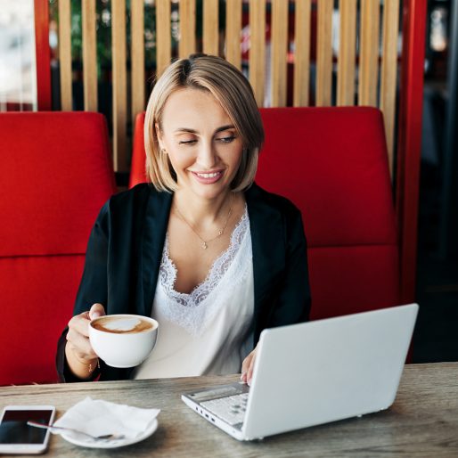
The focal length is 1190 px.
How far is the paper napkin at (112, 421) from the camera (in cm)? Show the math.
Endpoints: (52, 429), (159, 410)
True size ≈ 15.2 cm
Apparent size = √((159 − 52)² + (429 − 410)²) = 109 px
Depth = focal length × true size ÷ apparent size = 1190 × 15.2 ÷ 109 = 165.9 cm
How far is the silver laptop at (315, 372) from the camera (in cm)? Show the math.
Endpoints: (181, 400), (408, 348)
True size ≈ 31.9 cm
Apparent size = √((408 − 181)² + (400 − 348)²) = 233 px
Depth = focal length × true size ÷ apparent size = 1190 × 31.9 ÷ 233 = 162.9 cm
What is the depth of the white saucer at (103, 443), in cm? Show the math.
Endpoints: (61, 437), (158, 425)
True size ≈ 13.0 cm
Apparent size = √((158 − 61)² + (437 − 425)²) = 98 px
Depth = focal length × true size ÷ apparent size = 1190 × 13.0 ÷ 98 = 157.9 cm
